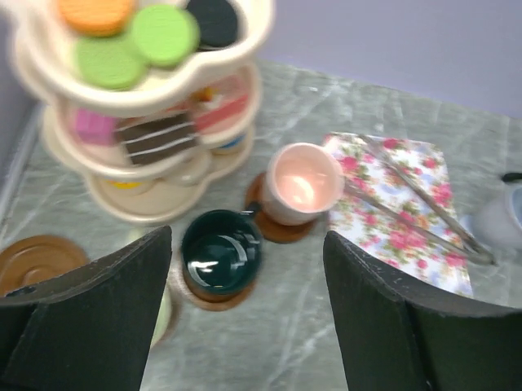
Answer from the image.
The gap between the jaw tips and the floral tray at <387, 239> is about 38.1 centimeters.
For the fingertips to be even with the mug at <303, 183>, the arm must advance 22.2 centimeters.
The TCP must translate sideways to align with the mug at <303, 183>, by 6.5 centimeters to the right.
